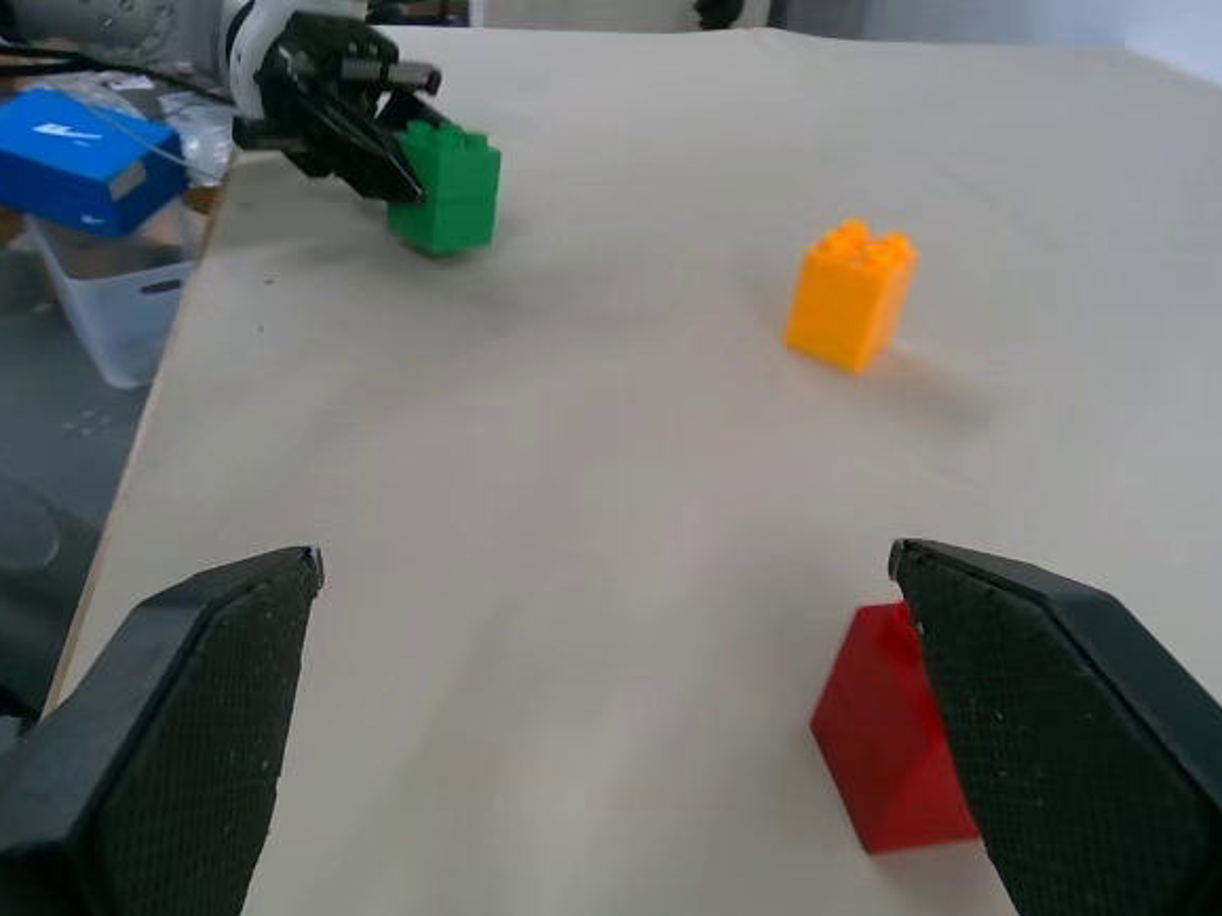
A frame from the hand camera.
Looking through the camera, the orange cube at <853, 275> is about 28 cm away.
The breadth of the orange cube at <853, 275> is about 4 cm.
